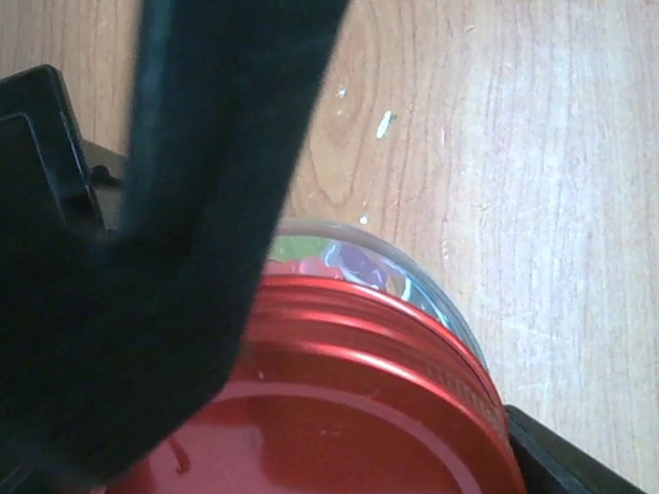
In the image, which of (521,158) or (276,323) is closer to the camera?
(276,323)

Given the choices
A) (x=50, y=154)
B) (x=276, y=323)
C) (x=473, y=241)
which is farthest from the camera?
(x=473, y=241)

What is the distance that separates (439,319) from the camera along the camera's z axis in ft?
0.26

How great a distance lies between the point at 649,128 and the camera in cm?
20.8

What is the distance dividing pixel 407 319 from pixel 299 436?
2.1 cm

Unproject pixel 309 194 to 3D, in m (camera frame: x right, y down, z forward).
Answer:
(-0.008, -0.019, 0.204)

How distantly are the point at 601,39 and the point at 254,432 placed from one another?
200mm

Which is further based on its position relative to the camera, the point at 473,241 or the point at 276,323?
the point at 473,241

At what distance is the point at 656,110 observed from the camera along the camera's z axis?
0.682 feet

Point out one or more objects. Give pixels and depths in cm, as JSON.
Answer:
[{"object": "red lid", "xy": [322, 464], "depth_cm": 7.2}]

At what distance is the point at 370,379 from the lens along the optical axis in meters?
0.07

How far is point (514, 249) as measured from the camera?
0.21 metres

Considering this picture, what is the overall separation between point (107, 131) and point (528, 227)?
15.9cm

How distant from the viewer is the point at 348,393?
0.07m

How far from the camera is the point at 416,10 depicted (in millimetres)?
204

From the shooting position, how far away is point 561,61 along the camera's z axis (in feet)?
0.68

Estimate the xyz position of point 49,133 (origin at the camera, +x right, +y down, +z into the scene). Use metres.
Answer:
(-0.065, -0.026, 0.124)
